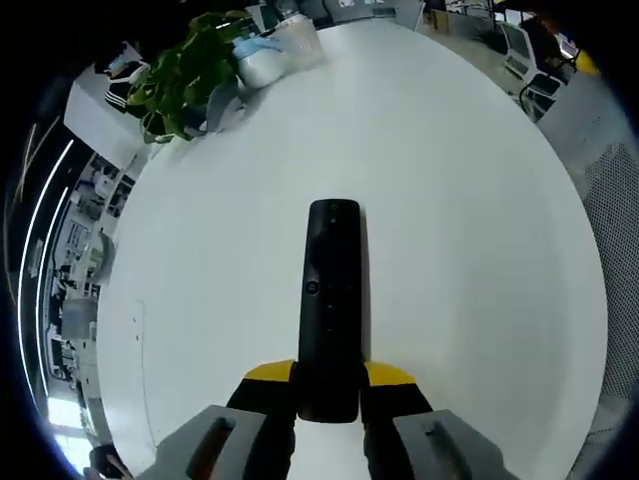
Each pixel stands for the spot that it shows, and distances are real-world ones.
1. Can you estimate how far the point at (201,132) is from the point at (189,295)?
Roughly 35.6 centimetres in a straight line.
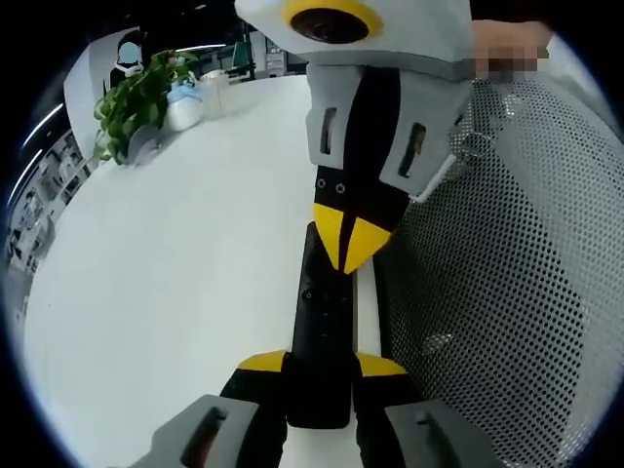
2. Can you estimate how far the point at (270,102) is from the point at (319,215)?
Roughly 51.6 centimetres in a straight line.
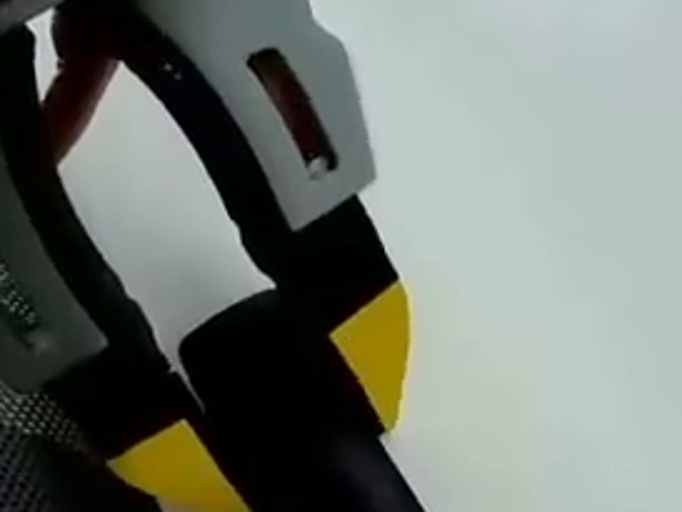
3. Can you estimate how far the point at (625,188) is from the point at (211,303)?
Roughly 17.0 centimetres in a straight line.
